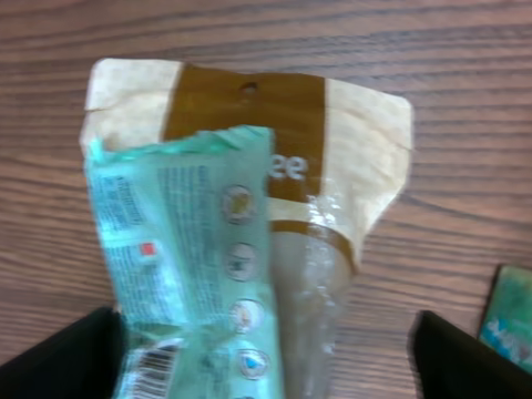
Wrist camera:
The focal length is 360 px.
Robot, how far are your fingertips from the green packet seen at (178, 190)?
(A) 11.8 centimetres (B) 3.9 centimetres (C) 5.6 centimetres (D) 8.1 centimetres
(C)
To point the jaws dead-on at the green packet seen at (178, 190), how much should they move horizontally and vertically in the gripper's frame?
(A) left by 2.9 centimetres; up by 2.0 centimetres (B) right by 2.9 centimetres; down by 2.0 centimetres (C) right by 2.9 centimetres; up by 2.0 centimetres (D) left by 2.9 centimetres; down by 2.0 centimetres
(A)
